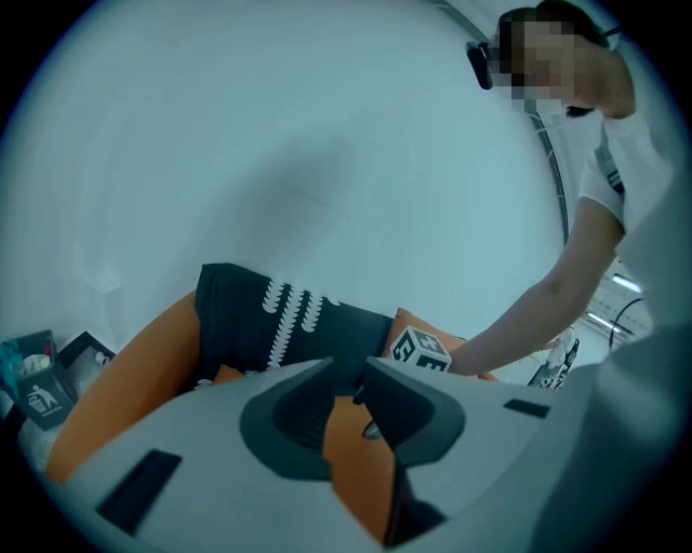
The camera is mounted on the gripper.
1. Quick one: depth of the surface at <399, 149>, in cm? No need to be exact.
49
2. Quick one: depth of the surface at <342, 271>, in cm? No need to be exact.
59
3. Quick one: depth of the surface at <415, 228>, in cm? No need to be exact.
61
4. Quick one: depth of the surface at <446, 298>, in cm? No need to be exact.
78
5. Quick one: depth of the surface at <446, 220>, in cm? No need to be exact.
63
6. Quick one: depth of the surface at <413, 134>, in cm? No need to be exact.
48
